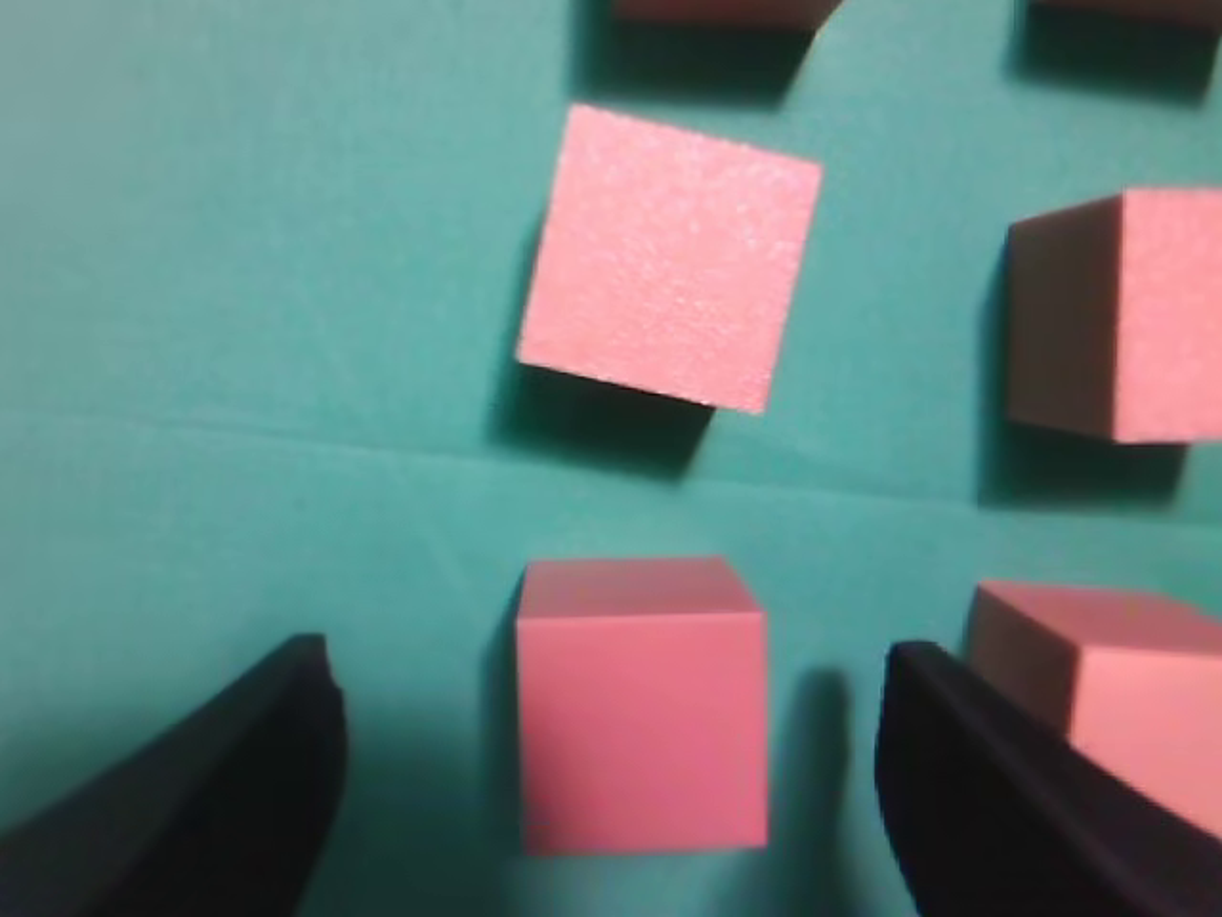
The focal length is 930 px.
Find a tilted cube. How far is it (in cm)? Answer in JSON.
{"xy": [671, 258], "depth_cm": 11.1}
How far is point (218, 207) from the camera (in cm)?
13.7
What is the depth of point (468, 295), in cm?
13.9
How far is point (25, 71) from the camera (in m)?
0.134
